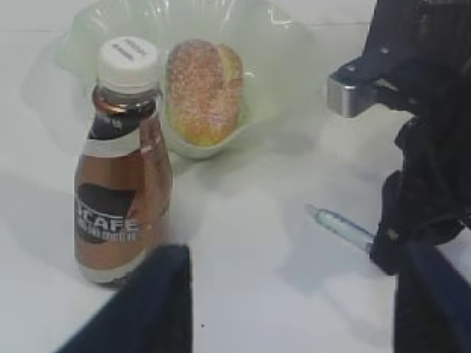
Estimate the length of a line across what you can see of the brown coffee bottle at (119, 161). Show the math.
True size ≈ 5.0 cm
Edges: (79, 161), (168, 161)
Size in pixels = 168 − 79 = 89 px
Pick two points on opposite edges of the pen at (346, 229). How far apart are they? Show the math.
True size ≈ 5.9 cm
Edges: (305, 204), (371, 244)
Size in pixels = √((371 − 305)² + (244 − 204)²) = 77 px
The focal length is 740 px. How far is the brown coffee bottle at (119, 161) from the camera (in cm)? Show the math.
Depth = focal length × true size / size in pixels = 740 × 5.0 / 89 = 41.6 cm
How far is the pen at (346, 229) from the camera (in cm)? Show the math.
Depth = focal length × true size / size in pixels = 740 × 5.9 / 77 = 56.7 cm
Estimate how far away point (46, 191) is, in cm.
53.1
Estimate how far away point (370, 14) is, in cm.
80.5
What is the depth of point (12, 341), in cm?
43.4
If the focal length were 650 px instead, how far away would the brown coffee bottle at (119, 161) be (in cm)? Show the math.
Depth = focal length × true size / size in pixels = 650 × 5.0 / 89 = 36.5 cm
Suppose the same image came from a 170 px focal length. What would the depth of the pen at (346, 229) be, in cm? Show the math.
Depth = focal length × true size / size in pixels = 170 × 5.9 / 77 = 13.0 cm
